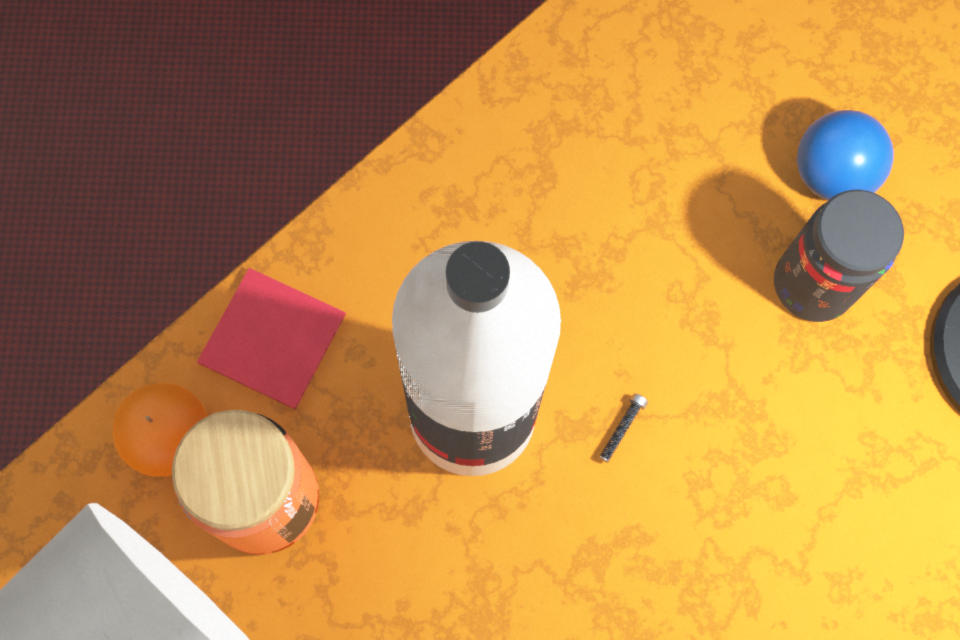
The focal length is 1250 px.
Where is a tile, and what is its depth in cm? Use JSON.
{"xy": [271, 338], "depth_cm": 88.3}
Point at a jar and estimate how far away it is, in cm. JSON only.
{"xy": [245, 482], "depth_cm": 73.3}
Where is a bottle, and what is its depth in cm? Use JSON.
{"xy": [474, 353], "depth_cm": 61.3}
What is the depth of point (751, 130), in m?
0.94
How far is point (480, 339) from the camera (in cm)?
60.6
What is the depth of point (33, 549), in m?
0.84
